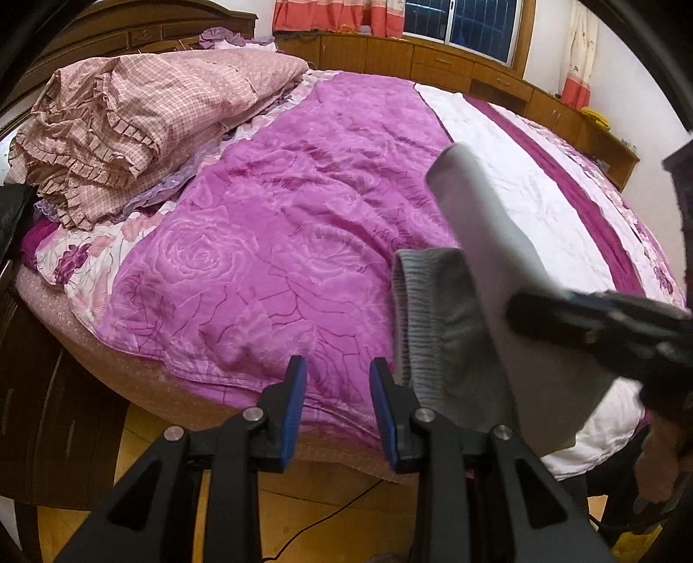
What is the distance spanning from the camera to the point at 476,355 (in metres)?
0.162

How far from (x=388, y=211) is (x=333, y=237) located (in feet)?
0.244

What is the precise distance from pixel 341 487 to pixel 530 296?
58.6 cm

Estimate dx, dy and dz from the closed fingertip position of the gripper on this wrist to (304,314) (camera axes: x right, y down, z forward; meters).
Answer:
(-0.021, -0.022, 0.053)

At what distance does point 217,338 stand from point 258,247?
0.096 meters

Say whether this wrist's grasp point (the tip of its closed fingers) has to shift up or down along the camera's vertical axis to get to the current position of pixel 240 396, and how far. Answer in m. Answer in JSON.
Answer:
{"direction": "down", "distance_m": 0.042}

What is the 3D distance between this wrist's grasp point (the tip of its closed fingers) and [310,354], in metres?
0.040

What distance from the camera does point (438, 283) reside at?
0.610ft

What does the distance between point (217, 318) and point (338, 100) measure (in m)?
0.695

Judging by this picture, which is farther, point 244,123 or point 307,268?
point 244,123

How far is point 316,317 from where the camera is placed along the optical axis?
0.185 meters

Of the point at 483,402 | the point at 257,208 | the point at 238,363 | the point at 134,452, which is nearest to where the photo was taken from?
the point at 483,402

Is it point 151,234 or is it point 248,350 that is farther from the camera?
point 151,234

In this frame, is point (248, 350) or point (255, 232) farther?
point (255, 232)

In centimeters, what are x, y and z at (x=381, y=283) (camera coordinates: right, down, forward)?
(3.9, -1.1, 22.2)

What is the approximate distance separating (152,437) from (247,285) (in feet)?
2.045

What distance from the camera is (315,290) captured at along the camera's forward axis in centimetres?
20.8

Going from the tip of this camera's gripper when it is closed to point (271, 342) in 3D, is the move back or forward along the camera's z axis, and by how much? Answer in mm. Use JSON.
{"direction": "forward", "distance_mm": 39}

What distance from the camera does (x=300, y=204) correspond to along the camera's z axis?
0.282 m

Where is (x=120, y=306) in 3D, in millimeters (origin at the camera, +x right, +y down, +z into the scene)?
(-188, 9, 177)

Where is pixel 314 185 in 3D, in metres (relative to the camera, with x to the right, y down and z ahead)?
(-0.025, -0.137, 0.310)

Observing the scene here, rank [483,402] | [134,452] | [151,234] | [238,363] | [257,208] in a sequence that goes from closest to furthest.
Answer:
[483,402], [238,363], [151,234], [257,208], [134,452]

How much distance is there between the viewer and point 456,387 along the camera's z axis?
0.154 m

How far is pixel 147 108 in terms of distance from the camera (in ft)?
0.763

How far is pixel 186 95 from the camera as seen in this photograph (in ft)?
0.848

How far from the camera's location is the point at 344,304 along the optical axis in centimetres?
20.3

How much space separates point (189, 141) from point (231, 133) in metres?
0.116
